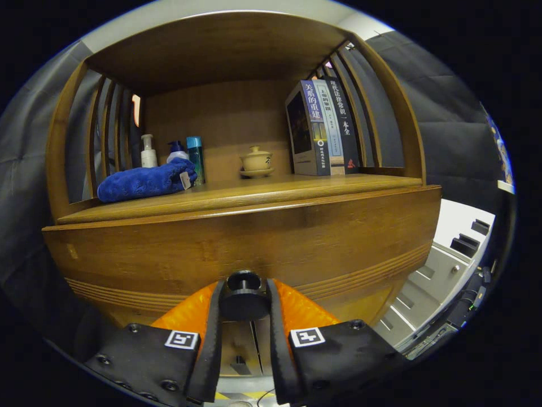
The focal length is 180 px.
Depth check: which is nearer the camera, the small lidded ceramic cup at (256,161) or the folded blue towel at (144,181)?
Between the small lidded ceramic cup at (256,161) and the folded blue towel at (144,181), the one closer to the camera is the folded blue towel.
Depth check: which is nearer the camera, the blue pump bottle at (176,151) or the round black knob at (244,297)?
Between the blue pump bottle at (176,151) and the round black knob at (244,297), the one closer to the camera is the round black knob.
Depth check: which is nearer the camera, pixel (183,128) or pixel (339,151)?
Between pixel (183,128) and pixel (339,151), the one closer to the camera is pixel (339,151).
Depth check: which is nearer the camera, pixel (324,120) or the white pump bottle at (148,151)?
Between pixel (324,120) and the white pump bottle at (148,151), the one closer to the camera is pixel (324,120).
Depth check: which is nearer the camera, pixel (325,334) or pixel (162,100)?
Between pixel (325,334) and pixel (162,100), the one closer to the camera is pixel (325,334).
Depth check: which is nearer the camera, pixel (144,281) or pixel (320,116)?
Between pixel (144,281) and pixel (320,116), the one closer to the camera is pixel (144,281).
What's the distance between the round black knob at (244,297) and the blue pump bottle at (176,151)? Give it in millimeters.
The real-world distance between the round black knob at (244,297) and the blue pump bottle at (176,151) is approximately 484 millimetres.
